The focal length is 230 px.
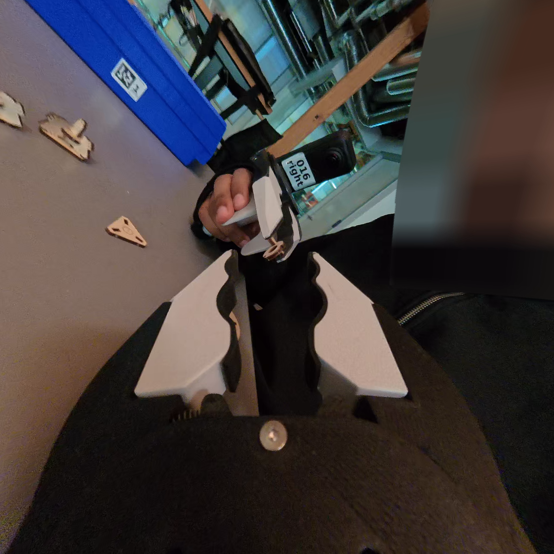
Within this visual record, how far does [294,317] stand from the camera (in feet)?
1.012

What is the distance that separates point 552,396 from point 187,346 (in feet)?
0.839

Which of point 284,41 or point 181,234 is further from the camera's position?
point 284,41

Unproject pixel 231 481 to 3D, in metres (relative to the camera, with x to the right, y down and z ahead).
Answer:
(-0.009, 0.038, 0.044)

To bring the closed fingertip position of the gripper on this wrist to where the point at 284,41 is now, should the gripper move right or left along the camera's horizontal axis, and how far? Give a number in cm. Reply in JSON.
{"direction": "right", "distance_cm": 15.3}

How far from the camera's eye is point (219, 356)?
7.1 centimetres

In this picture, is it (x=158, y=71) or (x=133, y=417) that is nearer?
(x=133, y=417)

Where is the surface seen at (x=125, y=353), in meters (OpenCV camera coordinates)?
(-0.047, 0.024, 0.072)

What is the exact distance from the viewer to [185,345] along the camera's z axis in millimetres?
75

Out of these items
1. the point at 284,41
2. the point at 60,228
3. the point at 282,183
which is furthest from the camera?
the point at 284,41

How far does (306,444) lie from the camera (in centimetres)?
4.9

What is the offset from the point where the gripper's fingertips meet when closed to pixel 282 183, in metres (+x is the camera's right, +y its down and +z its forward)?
(0.005, -0.084, 0.094)

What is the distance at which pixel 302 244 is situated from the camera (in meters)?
0.413

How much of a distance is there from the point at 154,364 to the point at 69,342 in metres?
0.069

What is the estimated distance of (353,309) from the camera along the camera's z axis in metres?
0.090

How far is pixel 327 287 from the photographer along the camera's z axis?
102 millimetres

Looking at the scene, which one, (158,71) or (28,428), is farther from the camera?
(158,71)

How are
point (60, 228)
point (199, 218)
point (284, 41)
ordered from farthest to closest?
point (284, 41) > point (199, 218) > point (60, 228)

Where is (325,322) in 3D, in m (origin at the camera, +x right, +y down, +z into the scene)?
(0.018, 0.017, 0.084)

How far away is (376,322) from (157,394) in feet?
0.239

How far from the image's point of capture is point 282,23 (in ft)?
14.053

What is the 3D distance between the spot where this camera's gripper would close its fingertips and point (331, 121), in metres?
5.908

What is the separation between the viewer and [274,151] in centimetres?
267.8

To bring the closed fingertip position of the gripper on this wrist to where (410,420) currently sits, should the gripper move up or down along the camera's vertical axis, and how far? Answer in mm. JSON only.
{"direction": "down", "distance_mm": 49}

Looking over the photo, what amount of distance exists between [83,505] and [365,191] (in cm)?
391.5

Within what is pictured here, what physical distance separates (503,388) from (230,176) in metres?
0.304

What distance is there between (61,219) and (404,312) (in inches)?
11.71
